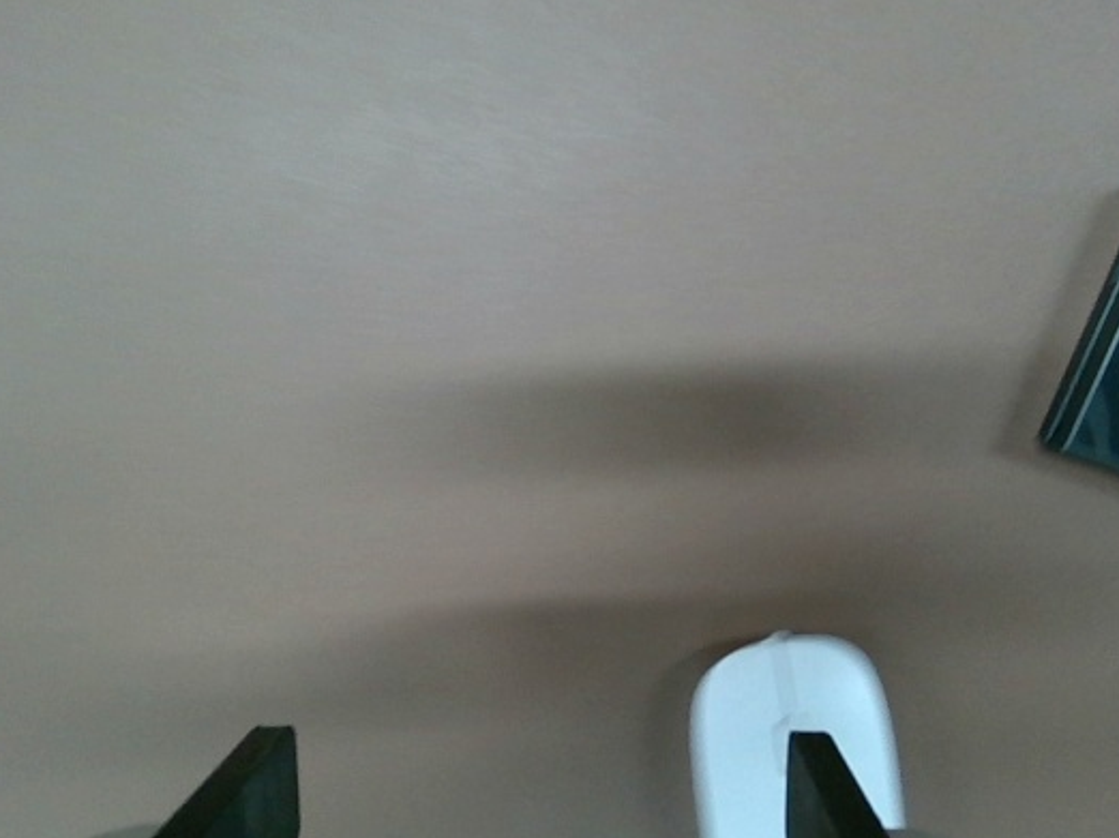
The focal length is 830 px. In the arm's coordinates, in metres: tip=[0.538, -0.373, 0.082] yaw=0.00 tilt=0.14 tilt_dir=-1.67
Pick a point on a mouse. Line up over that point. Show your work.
Mouse: pixel (762, 757)
Spot straight below the gripper: (566, 572)
Error right in the picture ~ 0.059 m
Error up in the picture ~ -0.055 m
Picture right, in the arm's axes = (cos(yaw), sin(yaw)) = (cos(0.00), sin(0.00)) = (1.000, 0.000)
Picture up, in the arm's axes = (-sin(yaw), cos(yaw)) = (0.000, 1.000)
Move = error right * picture right + error up * picture up = 0.059 * (1.000, 0.000) + (-0.055) * (0.000, 1.000) = (0.059, -0.055) m
Target = tip + move = (0.538, -0.373) + (0.059, -0.055) = (0.597, -0.428) m
Distance to move = sqrt(0.059**2 + (-0.055)**2) = 0.081 m
Already lined up (within 0.02 m)? 0.081 >= 0.02, so no
